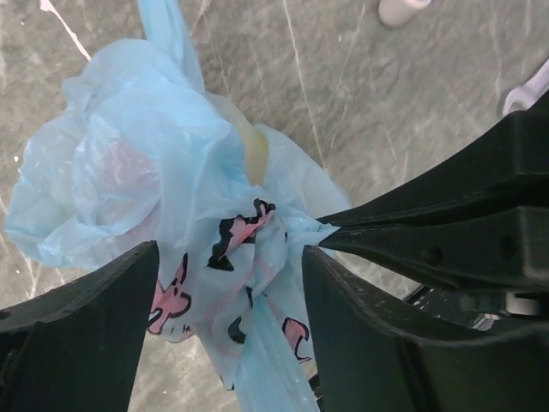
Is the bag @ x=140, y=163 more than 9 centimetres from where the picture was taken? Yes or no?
Yes
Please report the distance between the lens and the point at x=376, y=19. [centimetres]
38.4 centimetres
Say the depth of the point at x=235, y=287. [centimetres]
15.3 centimetres
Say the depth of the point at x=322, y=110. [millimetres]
367 millimetres
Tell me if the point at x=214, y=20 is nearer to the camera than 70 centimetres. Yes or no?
Yes
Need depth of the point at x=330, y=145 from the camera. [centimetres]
36.9 centimetres
